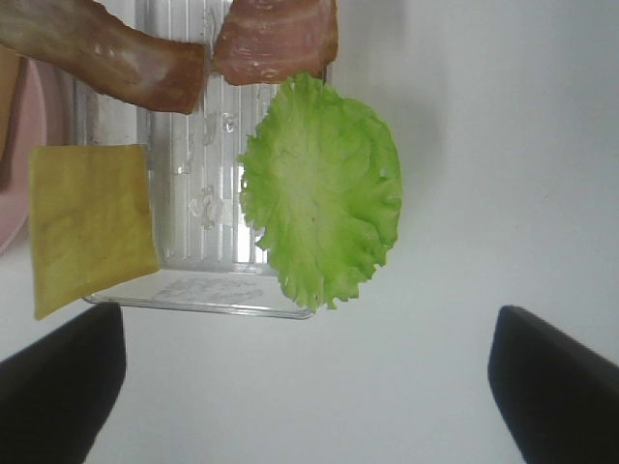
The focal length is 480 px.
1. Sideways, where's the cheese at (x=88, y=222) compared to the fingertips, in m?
left by 0.112m
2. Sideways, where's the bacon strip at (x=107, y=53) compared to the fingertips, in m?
left by 0.105m
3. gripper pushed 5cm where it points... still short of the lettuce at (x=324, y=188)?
yes
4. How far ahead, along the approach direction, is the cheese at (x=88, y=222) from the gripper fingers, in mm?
136mm
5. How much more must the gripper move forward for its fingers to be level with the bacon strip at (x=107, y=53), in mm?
178mm
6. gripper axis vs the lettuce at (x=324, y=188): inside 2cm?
yes
